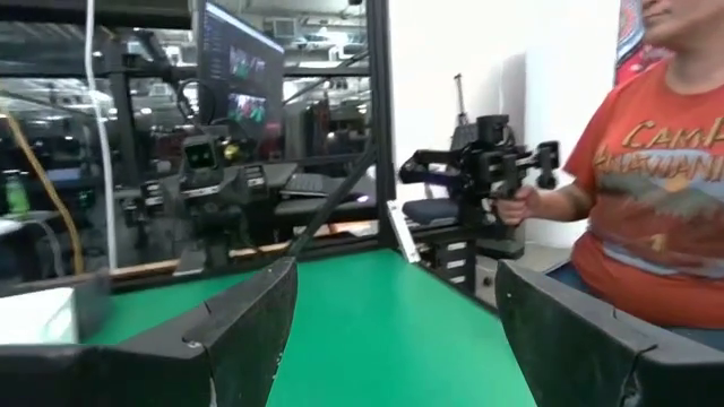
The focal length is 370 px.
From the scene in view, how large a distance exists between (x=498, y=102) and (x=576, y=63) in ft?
2.480

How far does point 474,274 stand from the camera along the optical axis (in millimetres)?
931

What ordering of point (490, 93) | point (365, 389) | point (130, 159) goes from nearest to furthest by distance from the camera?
1. point (365, 389)
2. point (130, 159)
3. point (490, 93)

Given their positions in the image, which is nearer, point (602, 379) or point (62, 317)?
point (602, 379)

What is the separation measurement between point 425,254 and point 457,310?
15.29 inches

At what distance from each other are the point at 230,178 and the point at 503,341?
44.2 cm

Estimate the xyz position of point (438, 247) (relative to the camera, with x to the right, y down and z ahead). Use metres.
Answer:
(0.179, 0.098, 0.901)

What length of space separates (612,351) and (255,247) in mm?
803

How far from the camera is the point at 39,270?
1.806 meters

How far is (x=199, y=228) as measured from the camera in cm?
71.6

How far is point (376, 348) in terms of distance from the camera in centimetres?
44.2

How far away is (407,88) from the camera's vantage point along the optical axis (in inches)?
128.38

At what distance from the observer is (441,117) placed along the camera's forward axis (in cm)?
319.2

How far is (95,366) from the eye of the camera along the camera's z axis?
4.0 cm

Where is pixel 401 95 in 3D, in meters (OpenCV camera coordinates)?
(0.321, -1.010, 3.315)

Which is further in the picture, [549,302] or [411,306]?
[411,306]

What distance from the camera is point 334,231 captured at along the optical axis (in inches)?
34.96
